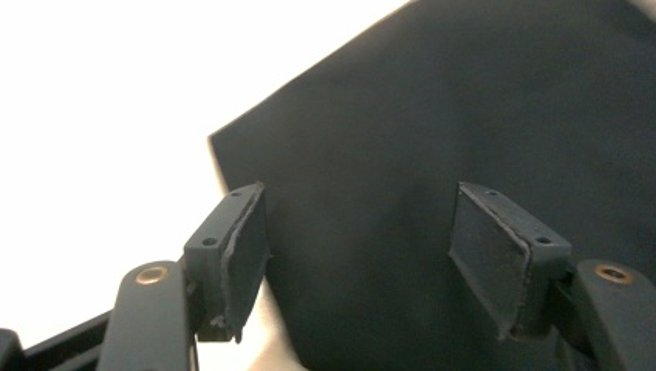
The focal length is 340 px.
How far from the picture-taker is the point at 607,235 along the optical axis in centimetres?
13.3

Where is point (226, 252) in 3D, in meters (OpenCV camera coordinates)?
(-0.022, 0.014, 0.072)

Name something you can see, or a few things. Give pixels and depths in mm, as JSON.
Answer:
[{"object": "cloth", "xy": [464, 139], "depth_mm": 163}]

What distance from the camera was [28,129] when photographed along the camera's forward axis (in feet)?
0.520

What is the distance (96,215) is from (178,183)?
1.37 inches

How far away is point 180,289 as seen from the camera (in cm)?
6.2

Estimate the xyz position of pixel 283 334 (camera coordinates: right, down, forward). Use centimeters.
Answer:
(-1.3, 4.5, 10.2)

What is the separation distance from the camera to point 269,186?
0.461 ft

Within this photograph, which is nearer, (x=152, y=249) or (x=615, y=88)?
(x=152, y=249)

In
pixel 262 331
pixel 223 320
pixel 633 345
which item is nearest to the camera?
pixel 633 345

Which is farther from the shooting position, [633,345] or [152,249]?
[152,249]

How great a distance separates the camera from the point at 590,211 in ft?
0.465

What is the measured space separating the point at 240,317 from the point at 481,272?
0.200 feet

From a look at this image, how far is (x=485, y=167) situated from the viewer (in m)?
0.157

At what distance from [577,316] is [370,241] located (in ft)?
0.230

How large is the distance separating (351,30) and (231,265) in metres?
0.172

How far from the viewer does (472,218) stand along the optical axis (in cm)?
9.2

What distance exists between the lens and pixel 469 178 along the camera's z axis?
0.151 m
